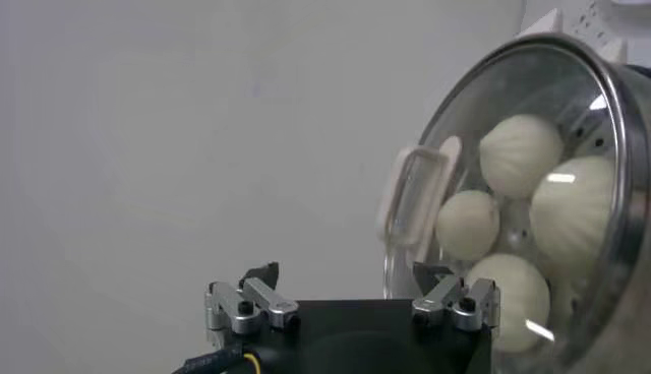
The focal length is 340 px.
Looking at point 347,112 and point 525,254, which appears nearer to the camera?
point 525,254

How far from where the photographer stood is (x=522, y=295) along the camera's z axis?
0.254m

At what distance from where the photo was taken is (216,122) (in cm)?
57.8

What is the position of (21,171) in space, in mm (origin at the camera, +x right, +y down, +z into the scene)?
(-495, -35, 542)

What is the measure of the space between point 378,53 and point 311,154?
0.743 ft

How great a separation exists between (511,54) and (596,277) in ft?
0.666

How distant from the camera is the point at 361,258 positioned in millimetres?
610

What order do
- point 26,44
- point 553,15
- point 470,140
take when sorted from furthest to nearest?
point 26,44, point 470,140, point 553,15

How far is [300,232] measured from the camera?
0.593 meters

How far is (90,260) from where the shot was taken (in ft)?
1.792

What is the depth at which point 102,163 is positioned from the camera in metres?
0.556

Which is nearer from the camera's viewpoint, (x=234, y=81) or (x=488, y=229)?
(x=488, y=229)

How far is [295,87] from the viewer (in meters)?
0.596

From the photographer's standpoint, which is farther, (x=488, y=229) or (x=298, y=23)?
(x=298, y=23)

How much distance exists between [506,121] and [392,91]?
1.106ft

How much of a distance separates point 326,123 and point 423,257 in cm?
31.0

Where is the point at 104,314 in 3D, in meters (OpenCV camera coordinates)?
(-0.362, 0.199, 0.543)

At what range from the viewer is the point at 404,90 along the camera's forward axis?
0.623 m

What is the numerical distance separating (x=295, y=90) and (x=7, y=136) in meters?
0.476

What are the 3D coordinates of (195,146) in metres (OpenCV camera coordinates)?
(-0.222, -0.078, 0.573)

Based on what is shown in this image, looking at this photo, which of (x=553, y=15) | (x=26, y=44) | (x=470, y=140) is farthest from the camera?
(x=26, y=44)

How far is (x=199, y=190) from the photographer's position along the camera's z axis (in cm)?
56.9

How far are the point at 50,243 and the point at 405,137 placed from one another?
630mm
